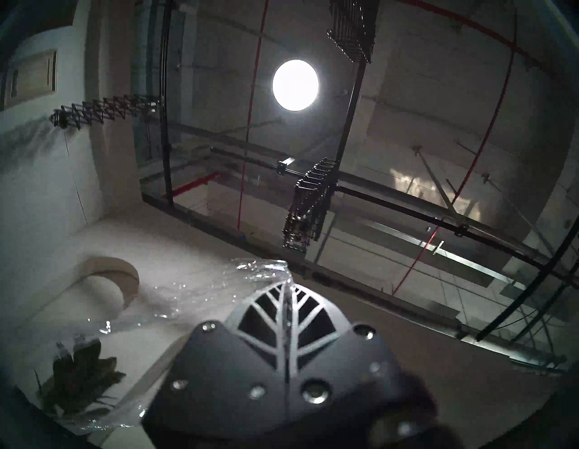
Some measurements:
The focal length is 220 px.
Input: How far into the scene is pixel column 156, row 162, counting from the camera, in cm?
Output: 384.3
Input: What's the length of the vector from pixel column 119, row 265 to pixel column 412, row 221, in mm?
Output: 3996
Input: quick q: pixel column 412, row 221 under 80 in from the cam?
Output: no
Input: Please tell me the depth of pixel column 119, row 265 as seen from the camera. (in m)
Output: 2.025
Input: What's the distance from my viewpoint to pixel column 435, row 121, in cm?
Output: 219.7
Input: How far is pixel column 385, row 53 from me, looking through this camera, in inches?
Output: 80.6
